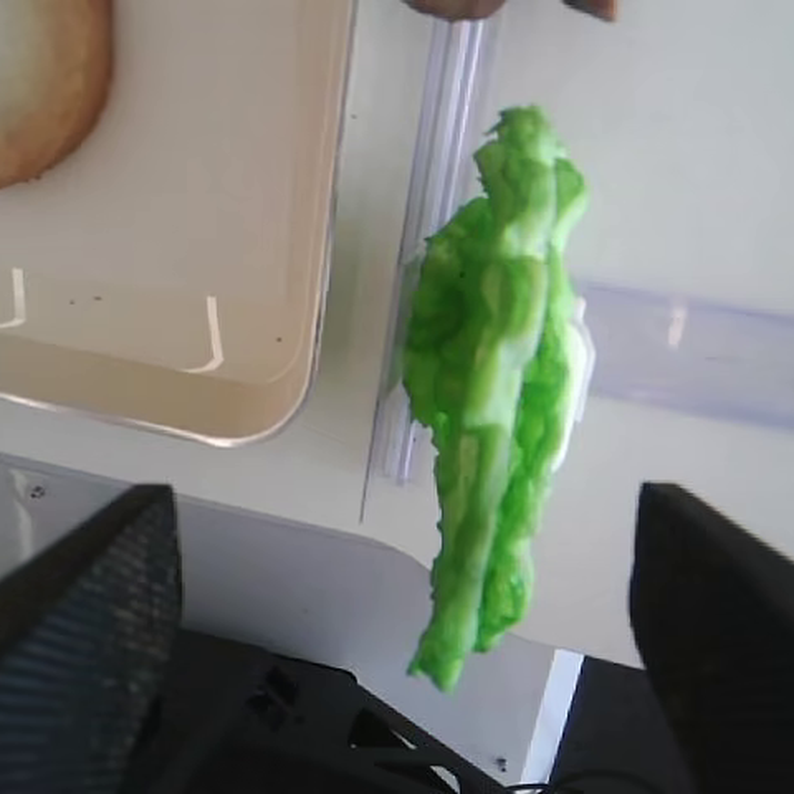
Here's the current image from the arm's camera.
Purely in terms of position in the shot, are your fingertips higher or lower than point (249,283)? Lower.
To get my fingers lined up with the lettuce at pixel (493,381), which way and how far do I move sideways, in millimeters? 14mm to the right.
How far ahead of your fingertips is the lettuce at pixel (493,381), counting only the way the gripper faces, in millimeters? 7mm.
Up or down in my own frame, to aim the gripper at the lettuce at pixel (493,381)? Up.
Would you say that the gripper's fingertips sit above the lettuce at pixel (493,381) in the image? No.
